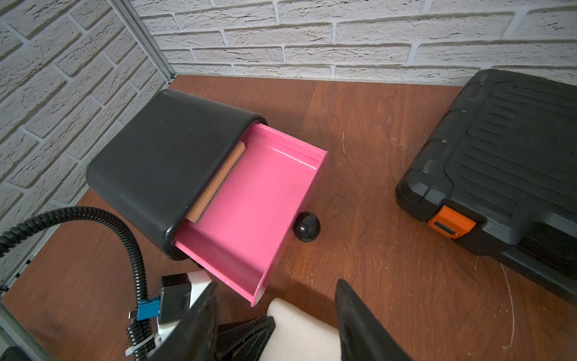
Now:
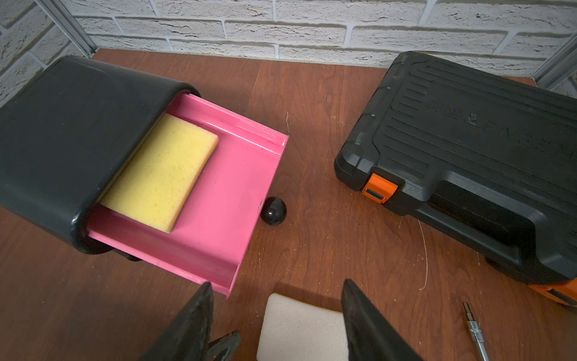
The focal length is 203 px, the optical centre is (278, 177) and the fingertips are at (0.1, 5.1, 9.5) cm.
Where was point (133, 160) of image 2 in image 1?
[211, 182]
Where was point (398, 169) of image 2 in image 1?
[476, 204]
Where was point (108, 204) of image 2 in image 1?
[190, 218]
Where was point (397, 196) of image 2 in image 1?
[475, 234]
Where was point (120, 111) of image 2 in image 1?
[205, 138]
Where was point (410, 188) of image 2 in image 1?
[492, 227]
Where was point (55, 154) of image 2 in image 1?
[156, 174]
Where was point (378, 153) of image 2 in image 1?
[451, 184]
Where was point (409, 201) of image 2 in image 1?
[491, 241]
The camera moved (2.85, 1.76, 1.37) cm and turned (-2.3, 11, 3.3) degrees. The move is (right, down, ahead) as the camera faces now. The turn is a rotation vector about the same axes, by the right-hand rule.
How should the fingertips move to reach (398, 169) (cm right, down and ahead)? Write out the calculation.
In image 1: (476, 204)
Lens distortion: small, but non-square pixels can throw off triangulation
Estimated depth: about 27.6 cm
Right of the camera = (x - centre x) * depth / focal length = (398 - 278) * 27.6 / 203 = 16.3 cm
Down from the camera = (y - centre y) * depth / focal length = (169 - 177) * 27.6 / 203 = -1.1 cm
Offset = (right, down, depth) - fingertips = (16.3, -1.1, 27.6) - (0.1, 5.1, 9.5) = (16.2, -6.2, 18.1) cm
Between the fingers? no
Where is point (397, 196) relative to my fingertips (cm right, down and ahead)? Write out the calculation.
In image 1: (475, 234)
Lens distortion: small
With the camera's turn undone = (475, 234) rotated by (2.3, -11, -3.3) degrees = (411, 209)
Shift in x = 411 - 397 = 14 px
Pixels from centre = 411 - 278 = 133 px
Depth = (focal length * move right - pixels from centre * move ahead) / shift = (203 * 2.85 - 133 * 1.37) / 14 = (578.55 - 182.21) / 14 = 396.34 / 14 = 28.3 cm
Right of the camera: about 16.7 cm
Down from the camera: about 2.5 cm
Offset = (right, down, depth) - fingertips = (16.7, 2.5, 28.3) - (0.1, 5.1, 9.5) = (16.6, -2.6, 18.8) cm
Between the fingers? no
